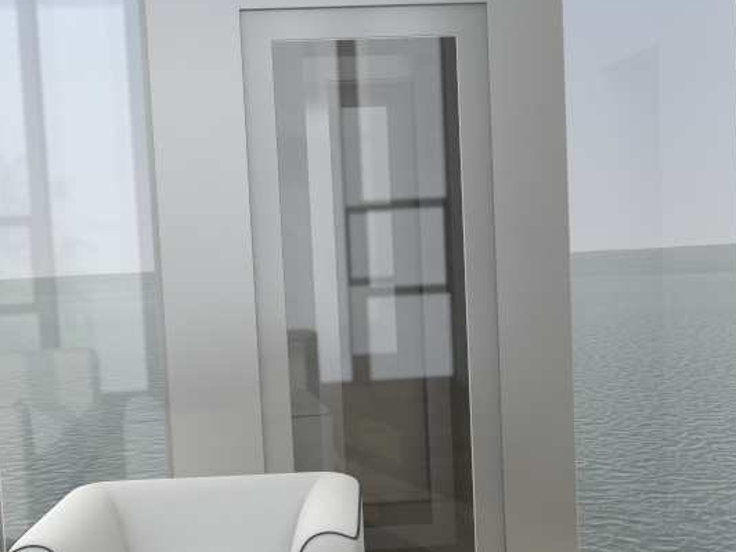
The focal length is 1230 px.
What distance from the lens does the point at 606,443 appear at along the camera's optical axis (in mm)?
4247

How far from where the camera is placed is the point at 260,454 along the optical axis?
4.03m

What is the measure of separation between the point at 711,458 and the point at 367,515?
4.06ft

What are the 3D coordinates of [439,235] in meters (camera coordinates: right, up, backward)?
(0.24, 0.13, -4.09)

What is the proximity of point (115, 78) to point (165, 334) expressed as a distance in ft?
2.80

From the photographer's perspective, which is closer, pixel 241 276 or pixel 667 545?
pixel 241 276

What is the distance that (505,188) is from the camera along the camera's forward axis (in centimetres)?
407

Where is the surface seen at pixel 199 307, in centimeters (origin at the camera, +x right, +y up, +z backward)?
(-55, -10, -400)

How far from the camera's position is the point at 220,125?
3986mm

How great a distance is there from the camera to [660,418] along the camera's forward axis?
4261 mm

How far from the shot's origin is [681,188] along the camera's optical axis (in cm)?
424

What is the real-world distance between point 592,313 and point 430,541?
961 mm

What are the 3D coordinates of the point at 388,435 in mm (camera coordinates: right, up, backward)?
(67, -535, -4098)

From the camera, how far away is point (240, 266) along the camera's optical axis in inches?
158

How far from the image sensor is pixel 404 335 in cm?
409

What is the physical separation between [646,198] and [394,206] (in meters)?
0.88

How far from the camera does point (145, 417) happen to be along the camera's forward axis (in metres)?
4.11

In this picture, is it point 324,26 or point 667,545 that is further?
point 667,545

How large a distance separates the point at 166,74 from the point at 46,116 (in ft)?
1.43

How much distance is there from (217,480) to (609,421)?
60.1 inches
